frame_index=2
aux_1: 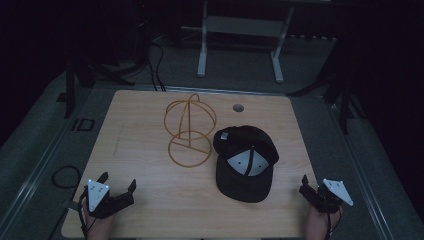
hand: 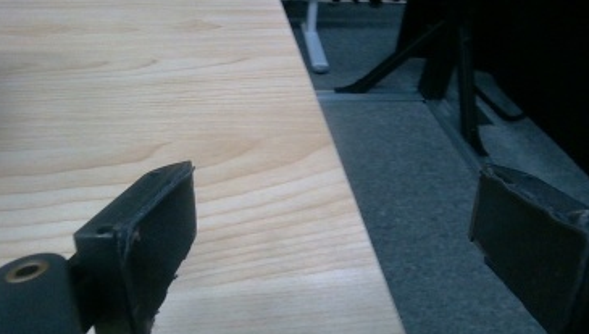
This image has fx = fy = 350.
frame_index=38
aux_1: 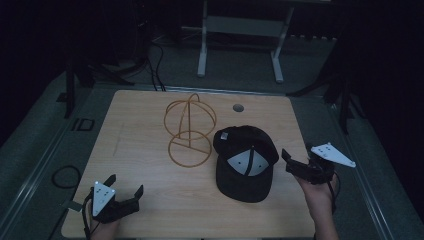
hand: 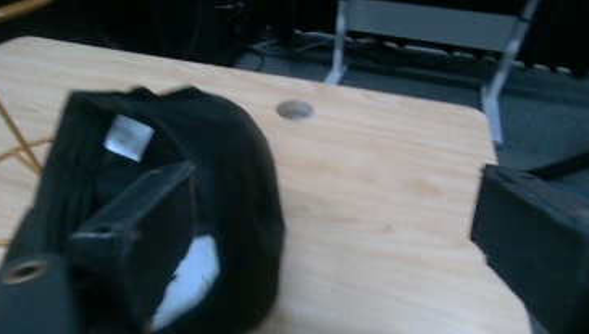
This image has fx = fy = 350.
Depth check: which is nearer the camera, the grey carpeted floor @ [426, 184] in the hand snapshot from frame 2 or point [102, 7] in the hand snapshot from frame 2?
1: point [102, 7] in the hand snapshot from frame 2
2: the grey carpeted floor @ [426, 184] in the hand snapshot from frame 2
1
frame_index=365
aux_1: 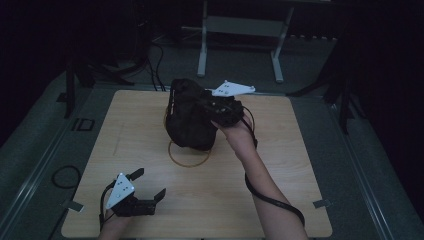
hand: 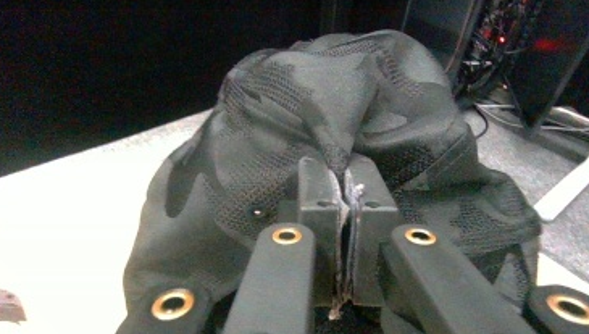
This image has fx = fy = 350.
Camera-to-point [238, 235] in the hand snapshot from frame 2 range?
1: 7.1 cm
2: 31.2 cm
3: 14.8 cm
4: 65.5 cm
3
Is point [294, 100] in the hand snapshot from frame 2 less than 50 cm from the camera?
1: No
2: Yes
2
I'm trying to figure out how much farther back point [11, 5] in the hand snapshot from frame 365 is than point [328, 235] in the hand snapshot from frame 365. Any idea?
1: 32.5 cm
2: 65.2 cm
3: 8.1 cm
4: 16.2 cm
2
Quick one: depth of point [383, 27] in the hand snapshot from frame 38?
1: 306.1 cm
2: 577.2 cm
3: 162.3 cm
3
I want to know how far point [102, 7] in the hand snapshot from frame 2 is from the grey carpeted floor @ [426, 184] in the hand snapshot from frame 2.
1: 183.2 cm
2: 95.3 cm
2
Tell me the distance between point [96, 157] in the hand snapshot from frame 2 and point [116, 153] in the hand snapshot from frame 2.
1.0 cm
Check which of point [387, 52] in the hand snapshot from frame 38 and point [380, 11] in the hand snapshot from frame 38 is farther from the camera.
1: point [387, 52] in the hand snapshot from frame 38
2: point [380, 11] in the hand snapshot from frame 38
1
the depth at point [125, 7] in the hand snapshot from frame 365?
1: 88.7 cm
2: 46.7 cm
1
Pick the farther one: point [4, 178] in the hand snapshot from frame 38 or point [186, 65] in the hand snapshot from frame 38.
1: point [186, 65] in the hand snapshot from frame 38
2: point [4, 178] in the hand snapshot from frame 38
1
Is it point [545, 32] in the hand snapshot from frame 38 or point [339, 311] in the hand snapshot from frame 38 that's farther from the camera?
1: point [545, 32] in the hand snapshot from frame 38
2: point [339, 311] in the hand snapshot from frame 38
1
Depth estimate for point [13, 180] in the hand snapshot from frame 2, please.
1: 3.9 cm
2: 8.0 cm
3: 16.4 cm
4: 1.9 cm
3
